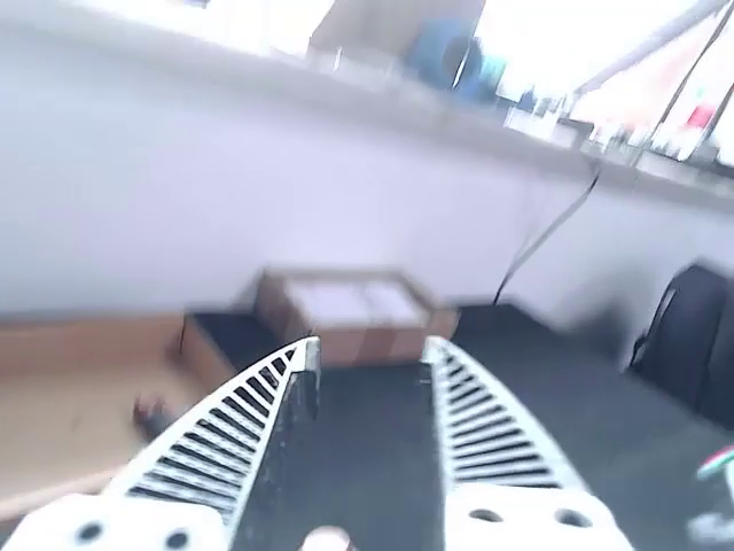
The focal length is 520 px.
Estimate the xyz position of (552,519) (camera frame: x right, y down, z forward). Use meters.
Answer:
(0.028, 0.036, 0.076)

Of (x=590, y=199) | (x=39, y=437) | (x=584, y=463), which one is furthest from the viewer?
(x=590, y=199)

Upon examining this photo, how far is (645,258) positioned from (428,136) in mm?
783

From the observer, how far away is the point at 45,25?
0.350m

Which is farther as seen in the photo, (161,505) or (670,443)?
(670,443)

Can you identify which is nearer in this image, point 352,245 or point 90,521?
point 90,521

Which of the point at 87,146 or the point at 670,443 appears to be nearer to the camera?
the point at 87,146

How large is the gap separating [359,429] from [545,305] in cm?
61.5

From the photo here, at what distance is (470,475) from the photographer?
8.7 centimetres

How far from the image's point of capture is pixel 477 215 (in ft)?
2.495

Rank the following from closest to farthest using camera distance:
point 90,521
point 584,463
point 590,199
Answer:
point 90,521 → point 584,463 → point 590,199

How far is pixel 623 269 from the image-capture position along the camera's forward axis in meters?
1.117

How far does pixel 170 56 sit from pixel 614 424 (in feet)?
2.116

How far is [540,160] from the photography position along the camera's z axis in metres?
0.793

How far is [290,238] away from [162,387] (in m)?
0.209

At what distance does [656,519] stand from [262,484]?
0.562 meters

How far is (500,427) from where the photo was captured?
94 mm

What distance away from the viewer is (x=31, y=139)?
37.6 centimetres

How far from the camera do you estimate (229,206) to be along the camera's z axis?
0.504 metres

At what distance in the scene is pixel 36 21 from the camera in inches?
13.59

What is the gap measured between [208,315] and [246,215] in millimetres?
112

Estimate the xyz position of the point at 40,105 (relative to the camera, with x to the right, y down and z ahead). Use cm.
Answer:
(-22.3, -11.6, 36.9)

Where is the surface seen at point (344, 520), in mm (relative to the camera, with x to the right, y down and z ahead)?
(-8, 184, 382)
